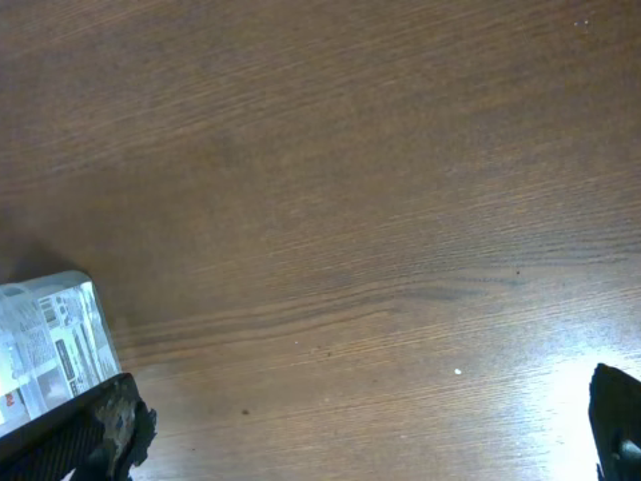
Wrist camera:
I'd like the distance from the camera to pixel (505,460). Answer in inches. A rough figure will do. 13in
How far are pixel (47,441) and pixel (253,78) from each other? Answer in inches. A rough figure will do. 12in
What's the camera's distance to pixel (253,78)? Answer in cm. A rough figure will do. 33cm
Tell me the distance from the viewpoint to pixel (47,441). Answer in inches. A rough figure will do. 3in
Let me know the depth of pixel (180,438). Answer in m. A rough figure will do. 0.39m
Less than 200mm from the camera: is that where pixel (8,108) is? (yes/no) no
